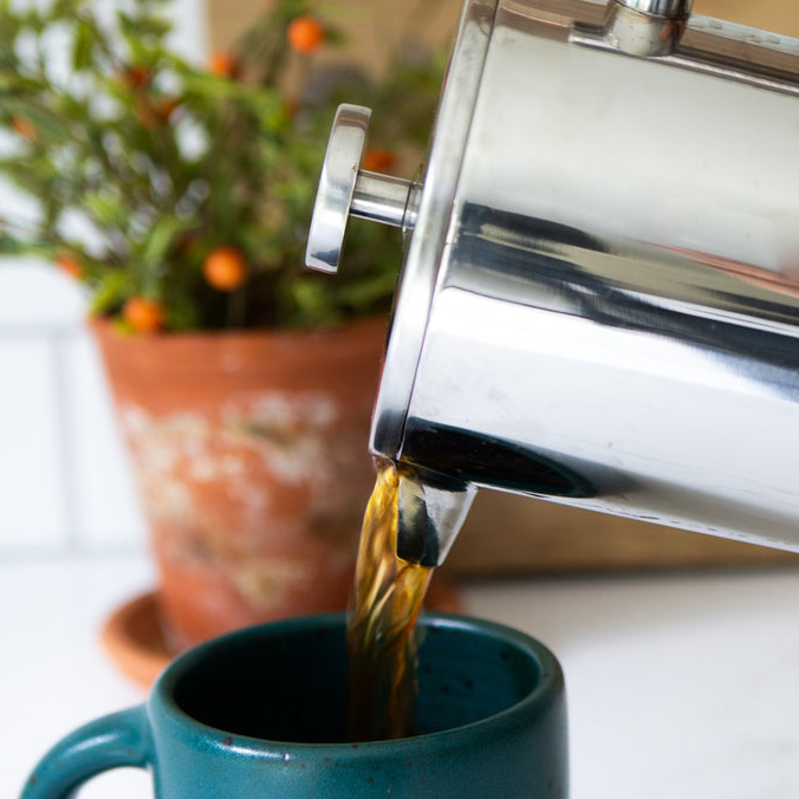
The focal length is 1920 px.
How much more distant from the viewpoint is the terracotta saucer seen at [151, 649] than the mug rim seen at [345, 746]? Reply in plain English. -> by 0.247 m
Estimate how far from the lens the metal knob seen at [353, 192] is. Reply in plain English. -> Roughly 0.409 m from the viewpoint.
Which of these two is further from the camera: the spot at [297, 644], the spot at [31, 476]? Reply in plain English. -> The spot at [31, 476], I'd say.
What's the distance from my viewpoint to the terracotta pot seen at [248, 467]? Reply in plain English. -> I'd estimate 0.614 m.
